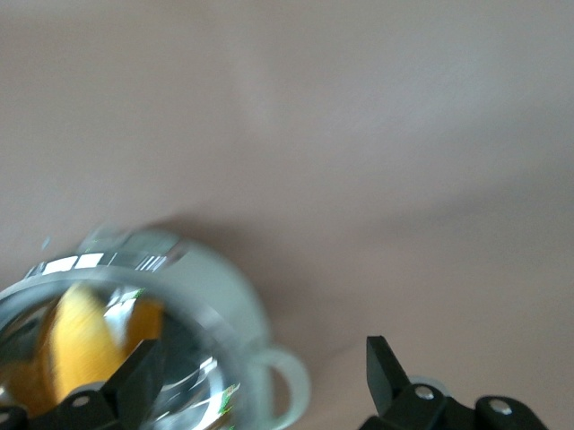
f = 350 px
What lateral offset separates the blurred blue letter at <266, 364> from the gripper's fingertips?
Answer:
Not visible
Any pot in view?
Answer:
Yes
